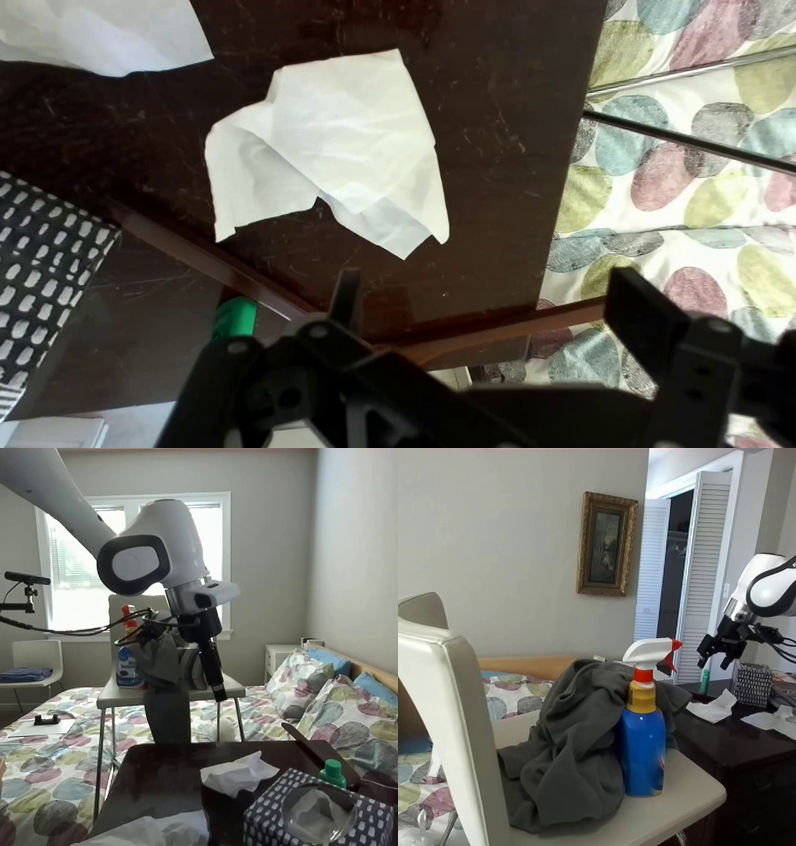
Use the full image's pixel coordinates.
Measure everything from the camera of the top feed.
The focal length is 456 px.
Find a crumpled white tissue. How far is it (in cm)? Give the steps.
Location: (355, 137)
Edges: (210, 180), (434, 149)
Apparent size = √((434 - 210)² + (180 - 149)²) = 226 px
Physical size ≈ 13.9 cm
Depth = focal length · physical size / apparent size = 456 · 13.9 / 226 = 28.0 cm
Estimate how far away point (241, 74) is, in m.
0.270
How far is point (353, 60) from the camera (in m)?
0.253
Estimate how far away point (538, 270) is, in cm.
39.8
